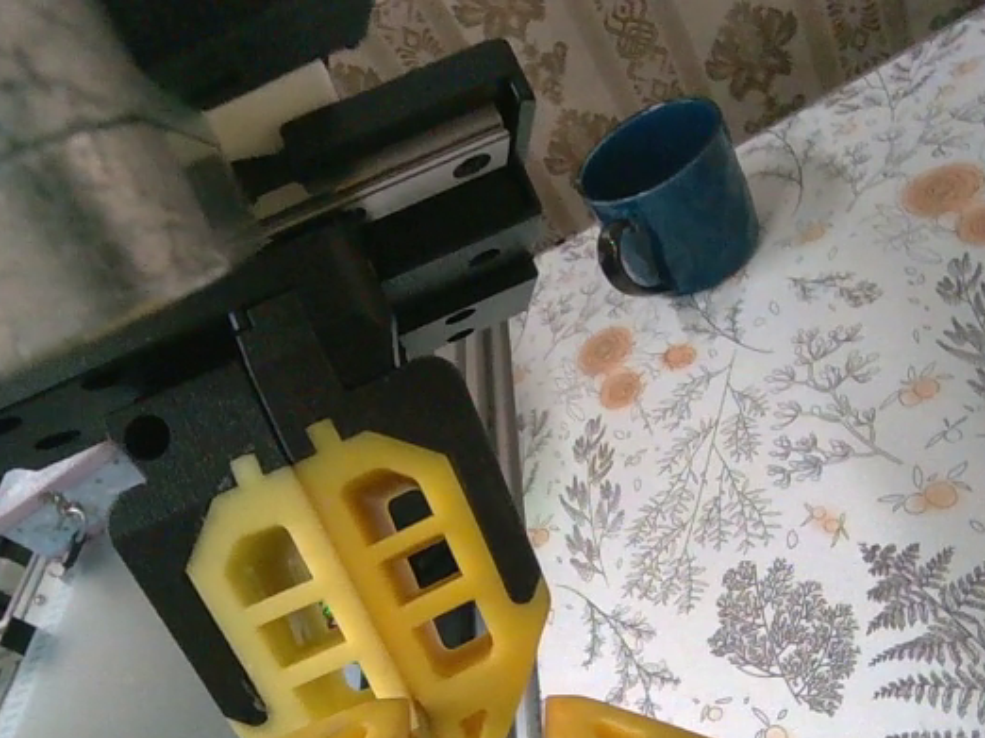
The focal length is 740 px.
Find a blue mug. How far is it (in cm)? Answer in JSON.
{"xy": [674, 191], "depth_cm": 39.8}
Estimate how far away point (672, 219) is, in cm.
41.2
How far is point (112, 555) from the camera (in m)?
0.702
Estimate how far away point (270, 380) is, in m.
0.096
